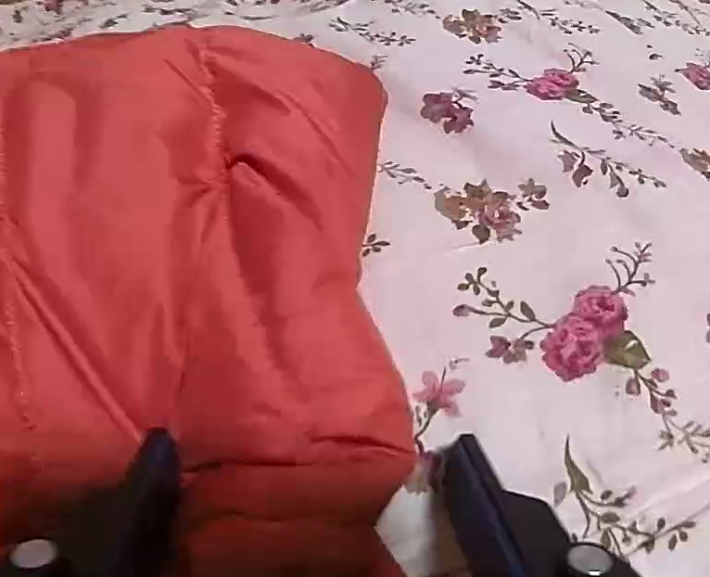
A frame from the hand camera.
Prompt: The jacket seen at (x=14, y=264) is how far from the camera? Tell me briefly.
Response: Roughly 4.8 inches from the viewpoint.

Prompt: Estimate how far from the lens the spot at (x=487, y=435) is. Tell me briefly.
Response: 5.1 inches, roughly.

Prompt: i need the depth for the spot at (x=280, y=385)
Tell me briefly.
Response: About 4.7 inches.

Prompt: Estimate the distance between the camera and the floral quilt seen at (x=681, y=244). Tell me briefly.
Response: Roughly 6.5 inches from the viewpoint.

